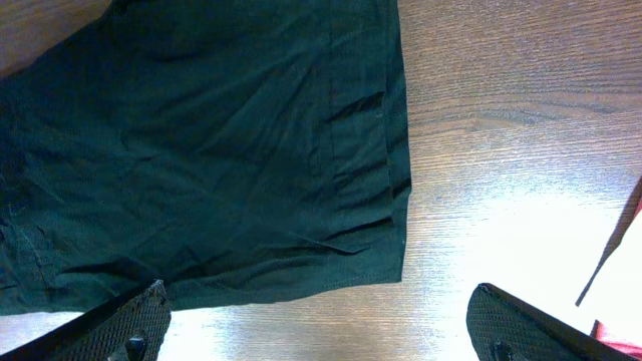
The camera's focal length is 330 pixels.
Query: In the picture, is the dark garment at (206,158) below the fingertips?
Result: No
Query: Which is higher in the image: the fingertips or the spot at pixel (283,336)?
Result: The fingertips
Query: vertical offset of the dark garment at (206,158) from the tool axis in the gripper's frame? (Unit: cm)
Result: Down 4 cm
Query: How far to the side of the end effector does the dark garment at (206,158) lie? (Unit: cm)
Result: Left 11 cm
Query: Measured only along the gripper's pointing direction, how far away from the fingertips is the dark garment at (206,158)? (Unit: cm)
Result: 22 cm
